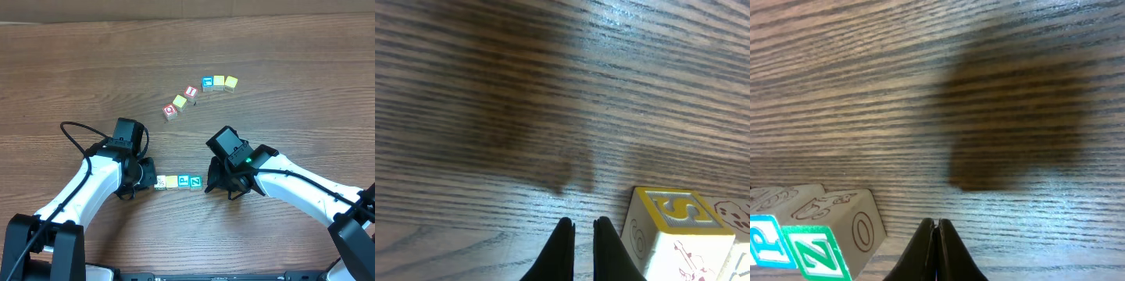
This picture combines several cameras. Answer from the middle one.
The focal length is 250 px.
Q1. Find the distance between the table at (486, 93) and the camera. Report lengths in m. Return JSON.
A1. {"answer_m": 0.091}

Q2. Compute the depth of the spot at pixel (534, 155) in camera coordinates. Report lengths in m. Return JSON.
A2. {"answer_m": 0.101}

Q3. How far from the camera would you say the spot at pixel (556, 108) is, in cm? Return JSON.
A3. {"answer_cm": 9.5}

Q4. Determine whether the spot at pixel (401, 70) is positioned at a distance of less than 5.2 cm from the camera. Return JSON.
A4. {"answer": false}

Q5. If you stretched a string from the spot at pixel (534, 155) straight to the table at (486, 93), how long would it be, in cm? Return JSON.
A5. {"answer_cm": 2.9}

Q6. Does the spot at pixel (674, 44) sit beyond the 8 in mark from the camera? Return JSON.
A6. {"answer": false}

